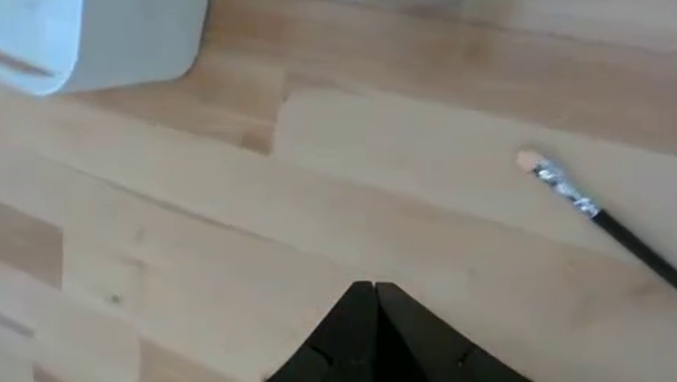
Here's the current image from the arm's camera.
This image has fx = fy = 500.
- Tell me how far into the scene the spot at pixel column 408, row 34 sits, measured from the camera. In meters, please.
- approx. 0.223m
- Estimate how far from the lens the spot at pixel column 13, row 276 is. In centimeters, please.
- approx. 35.6cm
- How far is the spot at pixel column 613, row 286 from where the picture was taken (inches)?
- approx. 8.1in
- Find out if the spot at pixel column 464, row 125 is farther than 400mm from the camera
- no
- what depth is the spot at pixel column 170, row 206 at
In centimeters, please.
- approx. 28.8cm
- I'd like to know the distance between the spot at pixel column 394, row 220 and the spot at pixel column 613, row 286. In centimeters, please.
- approx. 9.7cm
